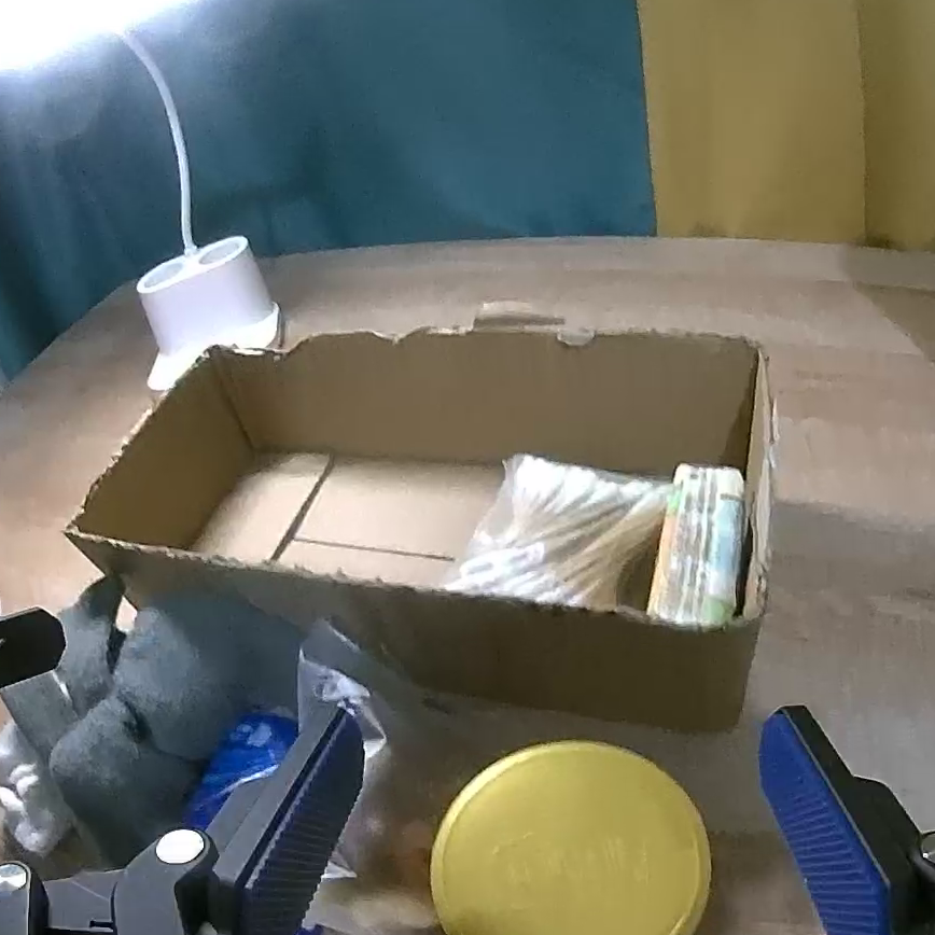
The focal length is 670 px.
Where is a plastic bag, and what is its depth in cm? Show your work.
Position in the image: (560, 533)
Opposite edges: (481, 520), (642, 551)
Size in the image = sqrt((642 - 481)^2 + (551 - 520)^2) = 164 px
Actual size: about 5.8 cm
Depth = focal length * actual size / size in the image = 670 * 5.8 / 164 = 23.7 cm
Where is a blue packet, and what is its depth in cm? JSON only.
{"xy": [261, 737], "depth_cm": 19.7}
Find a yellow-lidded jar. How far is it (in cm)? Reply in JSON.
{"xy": [572, 868], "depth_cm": 12.2}
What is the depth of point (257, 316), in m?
0.43
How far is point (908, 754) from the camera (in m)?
0.18
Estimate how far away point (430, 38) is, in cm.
38.4
